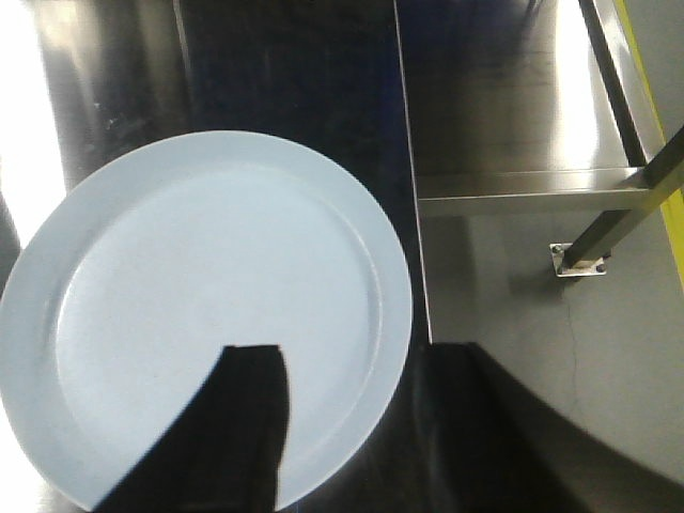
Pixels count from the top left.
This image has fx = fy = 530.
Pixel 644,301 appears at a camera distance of 110.2 cm.
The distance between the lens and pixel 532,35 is 88.2 cm.
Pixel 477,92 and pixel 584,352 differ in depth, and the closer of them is pixel 477,92.
